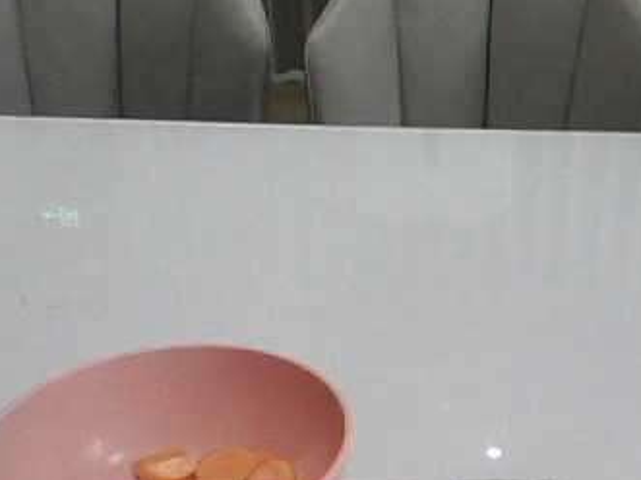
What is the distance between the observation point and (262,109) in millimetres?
1288

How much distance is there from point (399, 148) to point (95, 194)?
0.866 feet

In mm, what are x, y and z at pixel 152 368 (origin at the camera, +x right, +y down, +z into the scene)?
(-72, 56, 417)

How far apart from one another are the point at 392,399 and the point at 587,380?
10.5 cm

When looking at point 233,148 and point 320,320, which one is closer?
point 320,320

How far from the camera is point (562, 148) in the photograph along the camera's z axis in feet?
2.762

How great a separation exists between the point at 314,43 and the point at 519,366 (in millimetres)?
808

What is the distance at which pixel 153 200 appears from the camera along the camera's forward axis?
0.750 m

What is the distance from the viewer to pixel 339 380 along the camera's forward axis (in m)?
0.497

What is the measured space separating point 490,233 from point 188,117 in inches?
30.62

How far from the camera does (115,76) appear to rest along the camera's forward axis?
140.0 centimetres

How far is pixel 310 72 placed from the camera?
1241mm

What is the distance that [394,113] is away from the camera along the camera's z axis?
1.286 m

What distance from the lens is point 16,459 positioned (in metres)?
0.372

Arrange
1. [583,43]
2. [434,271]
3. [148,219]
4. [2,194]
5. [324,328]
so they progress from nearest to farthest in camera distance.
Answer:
[324,328] → [434,271] → [148,219] → [2,194] → [583,43]

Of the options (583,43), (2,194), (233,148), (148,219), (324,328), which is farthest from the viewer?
(583,43)

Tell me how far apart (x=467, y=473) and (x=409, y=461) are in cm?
2.7

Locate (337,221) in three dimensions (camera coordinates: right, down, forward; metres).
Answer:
(0.013, -0.013, 0.701)

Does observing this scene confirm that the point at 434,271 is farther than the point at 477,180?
No

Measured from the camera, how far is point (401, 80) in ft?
4.220

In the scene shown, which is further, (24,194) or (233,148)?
(233,148)

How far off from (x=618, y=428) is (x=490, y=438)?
0.208ft

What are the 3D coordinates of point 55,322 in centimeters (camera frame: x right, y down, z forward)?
(-15.3, 4.8, 57.0)
